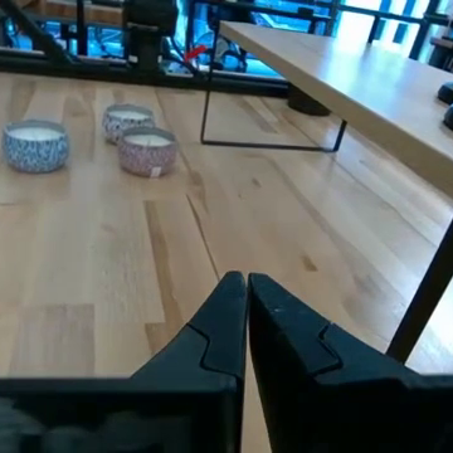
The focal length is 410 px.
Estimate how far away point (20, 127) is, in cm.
39.8
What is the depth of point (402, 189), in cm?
50.0
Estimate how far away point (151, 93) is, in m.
0.687
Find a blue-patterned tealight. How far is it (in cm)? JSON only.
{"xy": [34, 137], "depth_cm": 38.1}
